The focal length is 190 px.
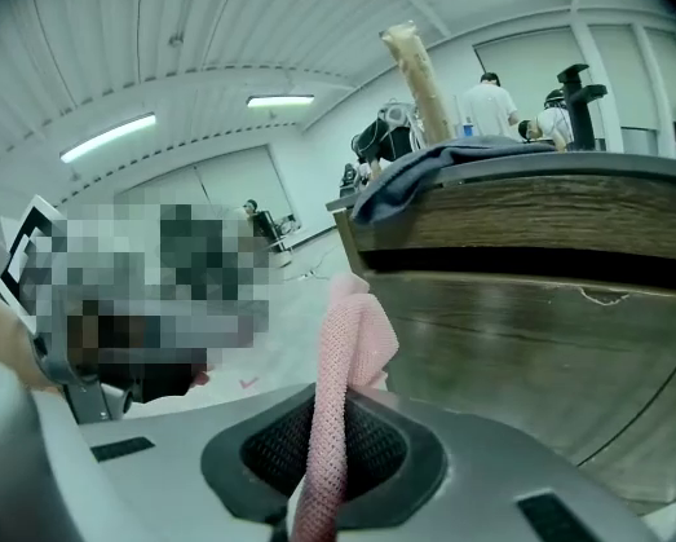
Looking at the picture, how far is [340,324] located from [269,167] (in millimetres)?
4873

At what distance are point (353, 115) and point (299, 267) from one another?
3.170m

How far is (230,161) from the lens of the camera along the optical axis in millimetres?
3500

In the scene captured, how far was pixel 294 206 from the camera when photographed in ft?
14.715

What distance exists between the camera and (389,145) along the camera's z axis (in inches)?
52.00

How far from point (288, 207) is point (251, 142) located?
65.68 inches

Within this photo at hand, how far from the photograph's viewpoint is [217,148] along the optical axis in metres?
3.212

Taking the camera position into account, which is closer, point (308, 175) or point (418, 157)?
point (418, 157)

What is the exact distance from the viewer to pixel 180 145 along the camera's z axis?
2.739 meters

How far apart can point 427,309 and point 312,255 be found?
3.050 m

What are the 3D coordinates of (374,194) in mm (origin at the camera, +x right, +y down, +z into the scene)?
(29, -61, 152)

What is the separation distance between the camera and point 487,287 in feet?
0.491

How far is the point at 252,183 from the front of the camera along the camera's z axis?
12.711 feet

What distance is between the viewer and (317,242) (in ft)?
13.089

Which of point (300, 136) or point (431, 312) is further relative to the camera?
point (300, 136)

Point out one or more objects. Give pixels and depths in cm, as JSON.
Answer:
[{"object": "pink woven cloth", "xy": [350, 331], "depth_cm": 10.2}]

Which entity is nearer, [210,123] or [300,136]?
[210,123]

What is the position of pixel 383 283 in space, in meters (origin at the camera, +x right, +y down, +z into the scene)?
(0.054, 0.015, 0.230)
